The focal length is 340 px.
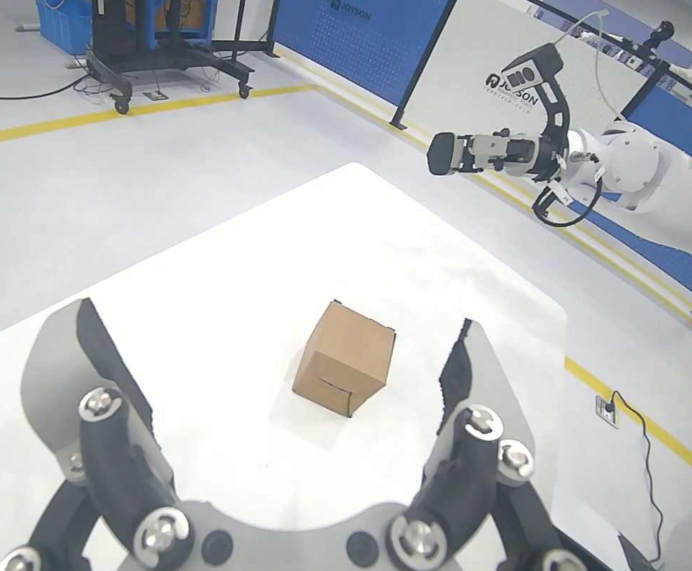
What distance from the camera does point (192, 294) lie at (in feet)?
1.323

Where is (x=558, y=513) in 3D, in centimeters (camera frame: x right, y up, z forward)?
(44.7, -47.6, 71.7)

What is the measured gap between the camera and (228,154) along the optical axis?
72.77 inches

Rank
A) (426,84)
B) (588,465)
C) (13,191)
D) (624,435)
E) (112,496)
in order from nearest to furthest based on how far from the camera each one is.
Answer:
(112,496), (13,191), (588,465), (624,435), (426,84)

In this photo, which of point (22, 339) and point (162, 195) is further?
point (162, 195)

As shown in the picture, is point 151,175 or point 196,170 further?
point 196,170

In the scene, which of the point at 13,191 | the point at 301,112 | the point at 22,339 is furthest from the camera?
the point at 301,112

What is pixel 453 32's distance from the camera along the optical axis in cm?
273.0

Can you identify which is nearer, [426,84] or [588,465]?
[588,465]

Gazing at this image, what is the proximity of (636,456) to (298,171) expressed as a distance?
2.115m

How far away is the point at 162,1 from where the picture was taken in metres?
2.139

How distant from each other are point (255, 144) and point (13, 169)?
4.053ft

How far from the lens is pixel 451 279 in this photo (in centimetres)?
68.5

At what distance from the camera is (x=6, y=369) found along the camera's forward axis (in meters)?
0.248

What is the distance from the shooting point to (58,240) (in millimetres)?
1040

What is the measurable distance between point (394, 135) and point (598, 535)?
2957 mm

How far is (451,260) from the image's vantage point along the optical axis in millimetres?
733

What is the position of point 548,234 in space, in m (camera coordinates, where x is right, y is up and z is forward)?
(1.534, 0.385, 2.811)

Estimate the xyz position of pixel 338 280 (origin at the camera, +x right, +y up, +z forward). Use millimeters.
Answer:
(-12, 8, 544)

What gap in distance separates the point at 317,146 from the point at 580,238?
222.1cm

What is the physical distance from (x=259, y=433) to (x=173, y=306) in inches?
7.05

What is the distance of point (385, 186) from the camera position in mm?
842

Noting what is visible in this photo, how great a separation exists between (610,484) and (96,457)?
1.798 meters
